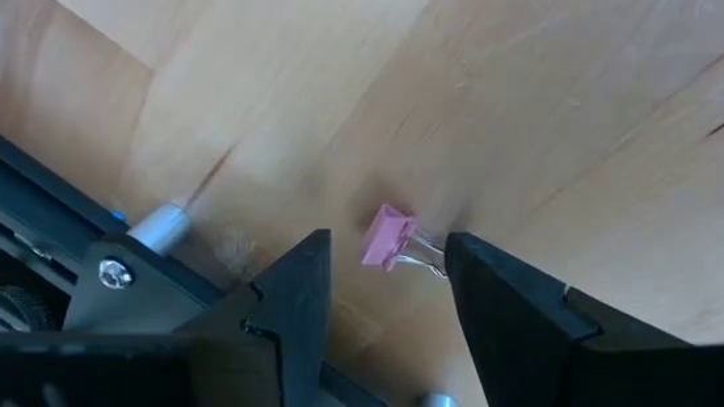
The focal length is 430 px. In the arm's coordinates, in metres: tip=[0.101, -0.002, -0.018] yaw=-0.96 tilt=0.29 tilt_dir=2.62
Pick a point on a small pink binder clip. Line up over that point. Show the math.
Small pink binder clip: pixel (386, 239)
Going straight down, the gripper lands at: (381, 249)
Offset right in the image ≈ 0.002 m
Offset up in the image ≈ 0.006 m
Image right, in the arm's axes = (cos(yaw), sin(yaw)) = (cos(-0.96), sin(-0.96)) = (0.574, -0.819)
Image up, in the arm's axes = (-sin(yaw), cos(yaw)) = (0.819, 0.574)
Move = offset right × image right + offset up × image up = 0.002 × (0.574, -0.819) + 0.006 × (0.819, 0.574) = (0.006, 0.002) m
Target = tip + move = (0.101, -0.002) + (0.006, 0.002) = (0.107, 0.000) m
Length of the move = √(0.006² + 0.002²) = 0.006 m
Lined up before moving (within 0.02 m)? 0.006 < 0.02, so yes
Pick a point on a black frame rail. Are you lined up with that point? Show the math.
Black frame rail: pixel (22, 177)
Going straight down, the gripper lands at: (381, 249)
Offset right in the image ≈ -0.108 m
Offset up in the image ≈ 0.010 m
Image right, in the arm's axes = (cos(yaw), sin(yaw)) = (cos(-0.96), sin(-0.96)) = (0.574, -0.819)
Image up, in the arm's axes = (-sin(yaw), cos(yaw)) = (0.819, 0.574)
Move = offset right × image right + offset up × image up = -0.108 × (0.574, -0.819) + 0.010 × (0.819, 0.574) = (-0.054, 0.094) m
Target = tip + move = (0.101, -0.002) + (-0.054, 0.094) = (0.047, 0.092) m
Length of the move = √((-0.054)² + 0.094²) = 0.108 m
Lined up (within 0.02 m)? 0.108 ≥ 0.02, so no
